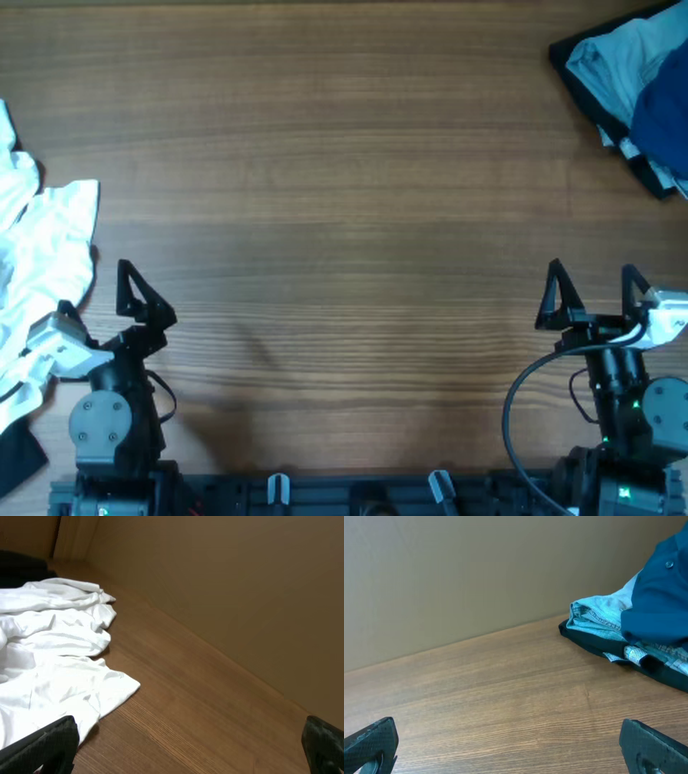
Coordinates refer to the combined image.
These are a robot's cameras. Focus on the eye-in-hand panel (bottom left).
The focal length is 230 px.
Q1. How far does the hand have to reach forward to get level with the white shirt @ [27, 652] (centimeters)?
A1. 19.5 centimeters.

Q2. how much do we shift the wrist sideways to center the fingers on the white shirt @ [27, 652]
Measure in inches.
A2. Left: 8.5 inches.

